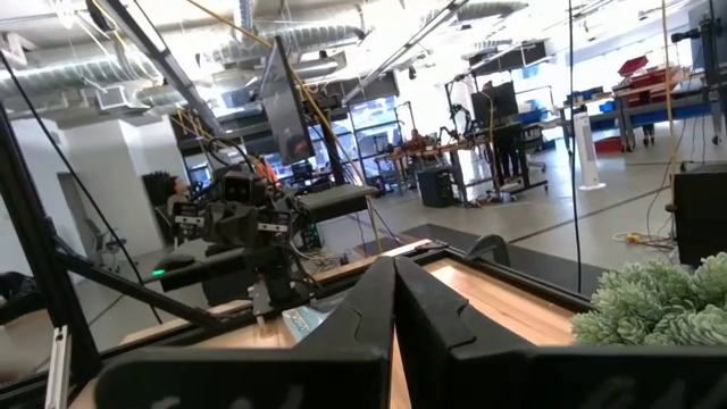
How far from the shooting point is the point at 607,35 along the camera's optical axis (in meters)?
5.16

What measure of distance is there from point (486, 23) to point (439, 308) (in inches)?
249.71

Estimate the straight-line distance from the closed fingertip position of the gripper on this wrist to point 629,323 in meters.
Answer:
0.26

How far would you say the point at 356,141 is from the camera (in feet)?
18.27

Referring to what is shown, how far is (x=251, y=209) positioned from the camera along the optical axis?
0.57 meters

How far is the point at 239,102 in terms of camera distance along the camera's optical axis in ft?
17.48

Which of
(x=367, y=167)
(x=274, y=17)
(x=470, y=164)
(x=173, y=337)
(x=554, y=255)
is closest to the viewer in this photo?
(x=173, y=337)

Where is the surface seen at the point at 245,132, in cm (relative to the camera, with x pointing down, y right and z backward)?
(-109.3, -168.0, -534.2)

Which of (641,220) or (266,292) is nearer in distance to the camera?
(266,292)

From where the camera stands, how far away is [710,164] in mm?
2020

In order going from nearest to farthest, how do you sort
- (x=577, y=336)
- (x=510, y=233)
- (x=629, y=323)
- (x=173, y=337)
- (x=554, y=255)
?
(x=629, y=323), (x=577, y=336), (x=173, y=337), (x=554, y=255), (x=510, y=233)

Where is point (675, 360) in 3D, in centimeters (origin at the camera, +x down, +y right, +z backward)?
(1.4, 3.0, -3.4)

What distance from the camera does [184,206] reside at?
22.53 inches

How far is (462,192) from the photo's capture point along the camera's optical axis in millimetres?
5007

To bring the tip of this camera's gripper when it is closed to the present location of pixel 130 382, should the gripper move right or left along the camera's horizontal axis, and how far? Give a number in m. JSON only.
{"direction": "left", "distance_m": 0.033}

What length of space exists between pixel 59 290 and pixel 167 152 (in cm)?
549.7

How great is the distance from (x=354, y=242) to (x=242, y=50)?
8.794 ft

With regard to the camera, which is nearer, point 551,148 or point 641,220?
point 641,220

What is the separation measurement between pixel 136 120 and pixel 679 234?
6.30 m

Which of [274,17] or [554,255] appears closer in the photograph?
[554,255]

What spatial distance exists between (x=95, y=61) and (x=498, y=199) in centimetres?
507.3

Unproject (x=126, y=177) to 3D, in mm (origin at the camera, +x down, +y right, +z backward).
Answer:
(-430, -3409, -5296)

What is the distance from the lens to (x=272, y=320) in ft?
2.38

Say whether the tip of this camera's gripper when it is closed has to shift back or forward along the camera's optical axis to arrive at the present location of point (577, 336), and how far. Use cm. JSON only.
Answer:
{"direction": "forward", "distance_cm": 19.5}

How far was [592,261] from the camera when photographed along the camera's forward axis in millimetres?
2559

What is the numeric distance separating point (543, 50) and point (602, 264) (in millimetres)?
4210

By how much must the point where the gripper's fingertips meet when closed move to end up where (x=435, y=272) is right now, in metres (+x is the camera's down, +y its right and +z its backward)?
(0.117, 0.146, -0.660)
